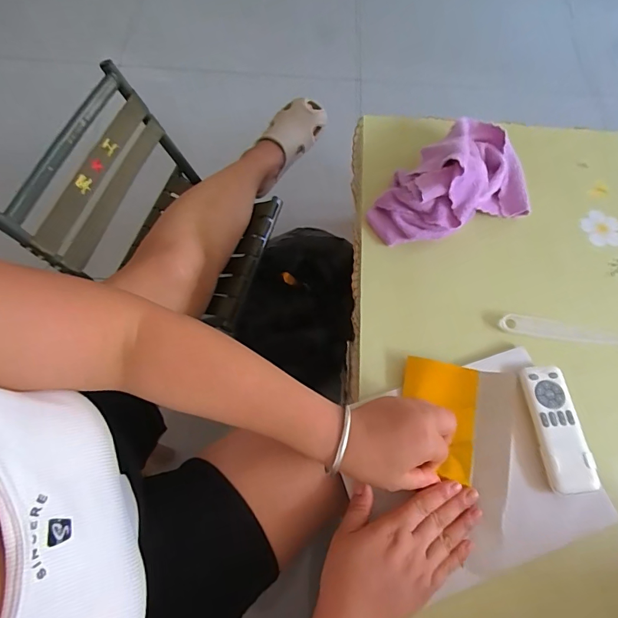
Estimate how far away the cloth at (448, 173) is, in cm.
52.6
